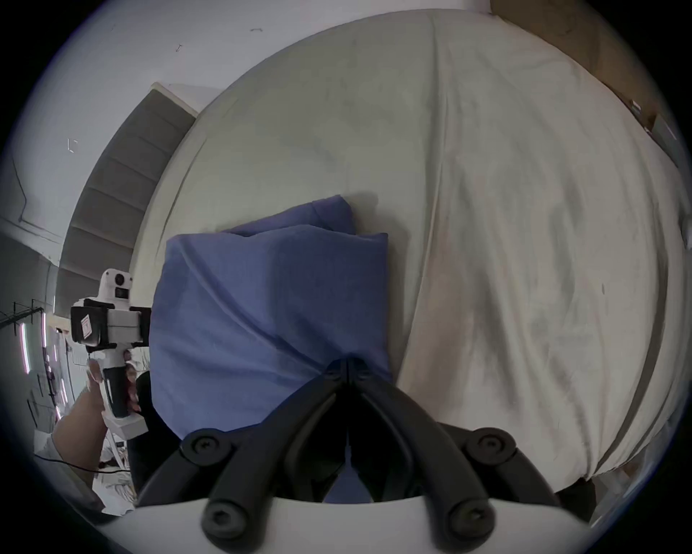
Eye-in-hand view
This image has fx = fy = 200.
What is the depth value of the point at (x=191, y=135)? 48.6 centimetres
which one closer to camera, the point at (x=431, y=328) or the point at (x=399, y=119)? the point at (x=431, y=328)
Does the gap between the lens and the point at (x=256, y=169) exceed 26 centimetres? nope
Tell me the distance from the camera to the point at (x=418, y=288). 10.3 centimetres
